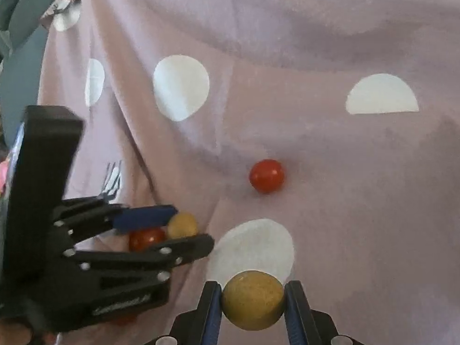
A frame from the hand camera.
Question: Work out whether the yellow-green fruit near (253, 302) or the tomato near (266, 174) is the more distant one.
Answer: The tomato

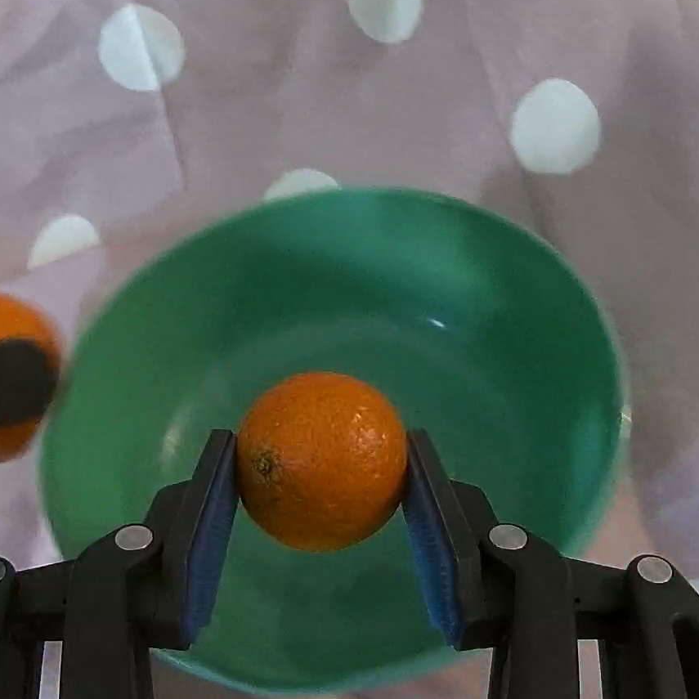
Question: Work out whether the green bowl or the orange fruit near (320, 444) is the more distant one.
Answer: The green bowl

